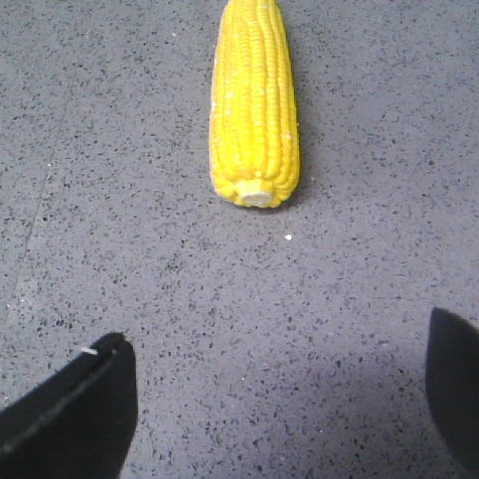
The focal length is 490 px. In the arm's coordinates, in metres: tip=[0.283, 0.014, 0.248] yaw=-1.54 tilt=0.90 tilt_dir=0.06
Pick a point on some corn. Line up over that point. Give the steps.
Corn: pixel (254, 125)
Going straight down, the gripper lands at: (298, 446)
Error right in the picture ≈ -0.018 m
Error up in the picture ≈ 0.155 m
Picture right, in the arm's axes = (cos(yaw), sin(yaw)) = (cos(-1.54), sin(-1.54)) = (0.031, -1.000)
Picture up, in the arm's axes = (-sin(yaw), cos(yaw)) = (1.000, 0.031)
Move = error right · picture right + error up · picture up = -0.018 · (0.031, -1.000) + 0.155 · (1.000, 0.031) = (0.154, 0.023) m
Goal = tip + move = (0.283, 0.014) + (0.154, 0.023) = (0.437, 0.037) m
Distance to move = √(0.154² + 0.023²) = 0.156 m
Lined up before the move (within 0.02 m)? 0.156 ≥ 0.02, so no
